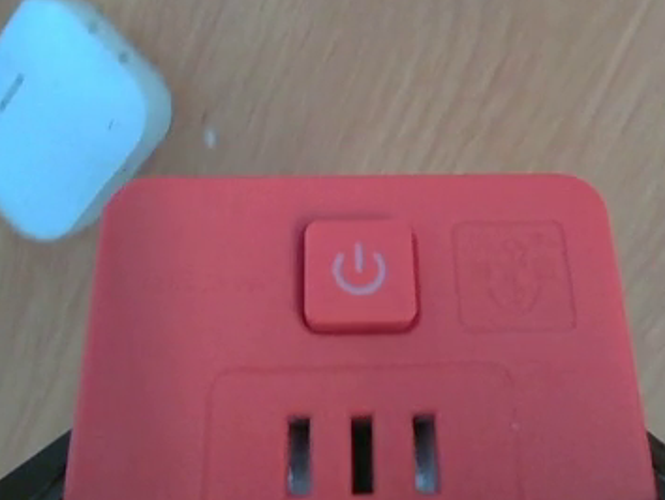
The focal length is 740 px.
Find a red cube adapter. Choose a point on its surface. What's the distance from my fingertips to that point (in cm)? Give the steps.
Where the fingertips would meet: pixel (365, 463), depth ≈ 9.5 cm
Red cube adapter: pixel (359, 442), depth ≈ 7.5 cm
Ahead = object depth - fingertip depth = 7.5 - 9.5 = -2.0 cm
Right of the fingertips ≈ -0.1 cm
Down from the fingertips ≈ -0.9 cm
Total distance = √(ahead² + right² + down²) = √((-2.0)² + (-0.1)² + (-0.9)²) = 2.2 cm
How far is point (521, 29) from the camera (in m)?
0.20
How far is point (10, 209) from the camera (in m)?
0.23
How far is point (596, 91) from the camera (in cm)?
19.4
